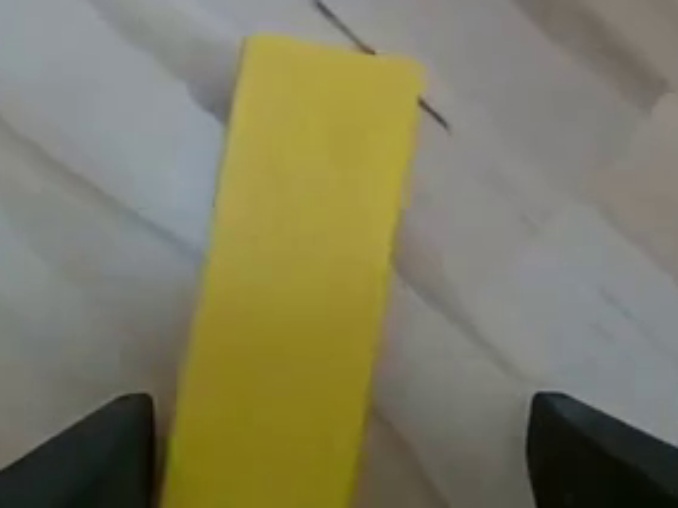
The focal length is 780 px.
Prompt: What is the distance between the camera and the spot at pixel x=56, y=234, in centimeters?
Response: Somewhere near 11.3 cm.

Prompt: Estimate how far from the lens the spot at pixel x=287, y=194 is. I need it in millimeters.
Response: Looks like 106 mm.

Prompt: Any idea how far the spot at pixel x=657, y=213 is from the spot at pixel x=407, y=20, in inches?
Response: Just about 1.9 in.

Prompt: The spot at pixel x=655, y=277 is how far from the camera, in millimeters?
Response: Around 124 mm.

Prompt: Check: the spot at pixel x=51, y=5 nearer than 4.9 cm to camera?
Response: no

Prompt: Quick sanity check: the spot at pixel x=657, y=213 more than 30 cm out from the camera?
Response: no

